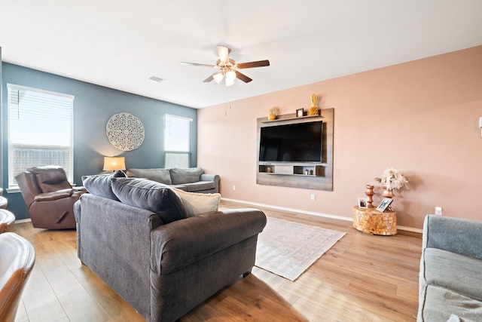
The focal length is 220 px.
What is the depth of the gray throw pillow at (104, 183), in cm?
194.5
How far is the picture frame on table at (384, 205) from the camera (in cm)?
337.7
